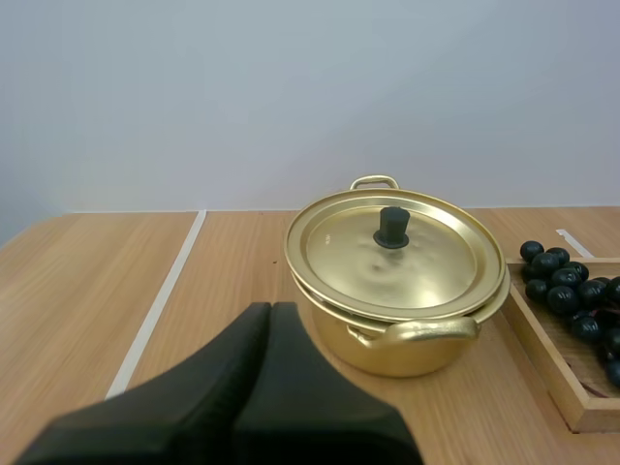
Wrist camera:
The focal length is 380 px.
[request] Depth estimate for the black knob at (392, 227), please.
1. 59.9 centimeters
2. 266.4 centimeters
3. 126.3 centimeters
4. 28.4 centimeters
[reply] 4
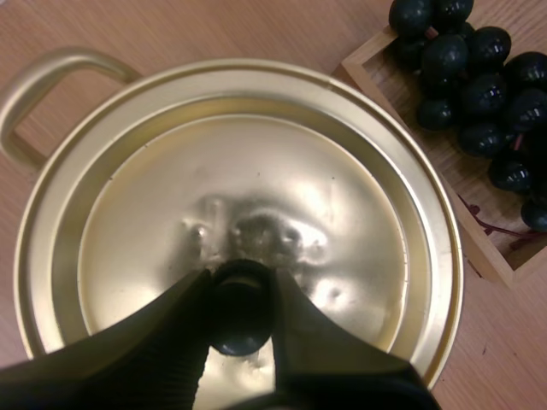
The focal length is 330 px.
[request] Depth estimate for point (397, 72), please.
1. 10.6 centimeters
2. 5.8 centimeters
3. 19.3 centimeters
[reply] 3
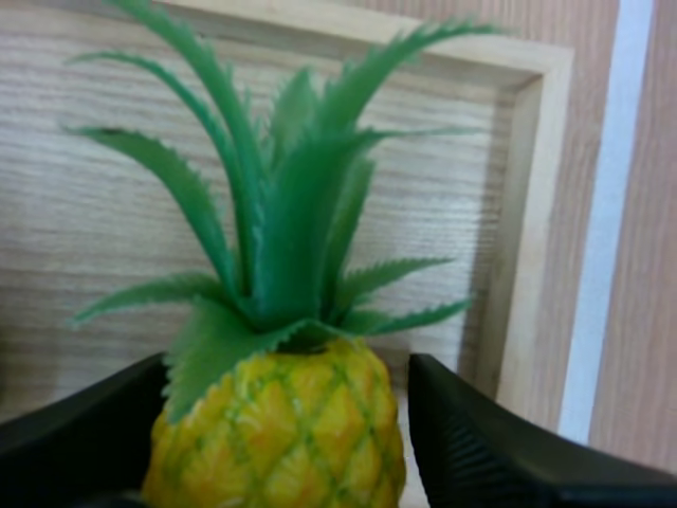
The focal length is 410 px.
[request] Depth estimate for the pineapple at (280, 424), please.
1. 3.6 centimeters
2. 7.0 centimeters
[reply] 2
